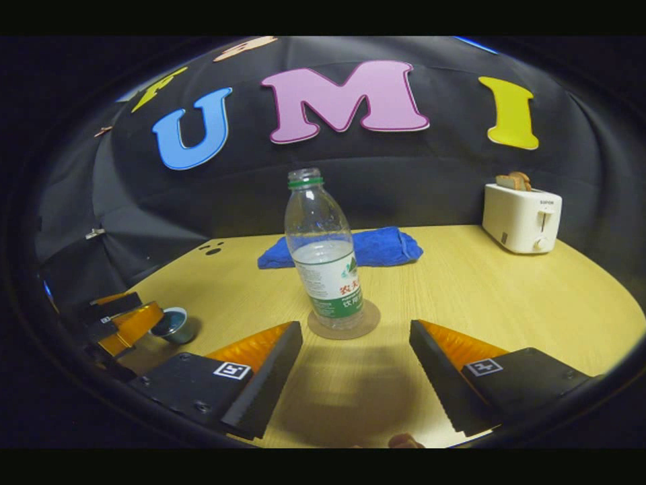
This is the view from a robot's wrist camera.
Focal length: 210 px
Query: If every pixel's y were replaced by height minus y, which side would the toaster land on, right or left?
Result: Right.
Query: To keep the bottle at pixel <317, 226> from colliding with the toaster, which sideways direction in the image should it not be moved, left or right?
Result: Right.
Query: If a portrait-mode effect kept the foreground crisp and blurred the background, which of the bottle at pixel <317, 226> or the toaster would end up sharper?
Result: The bottle.
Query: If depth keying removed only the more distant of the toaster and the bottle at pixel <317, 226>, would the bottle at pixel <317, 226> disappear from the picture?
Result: No.
